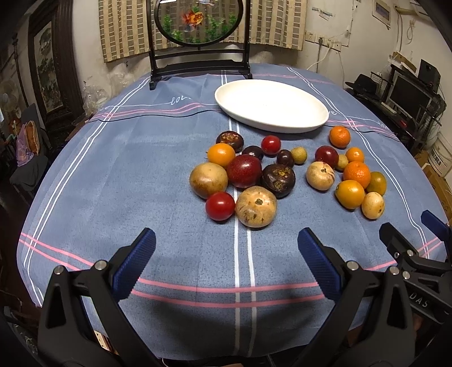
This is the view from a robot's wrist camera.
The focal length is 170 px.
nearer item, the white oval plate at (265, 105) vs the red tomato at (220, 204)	The red tomato
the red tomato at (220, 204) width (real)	0.030 meters
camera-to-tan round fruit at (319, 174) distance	0.201 meters
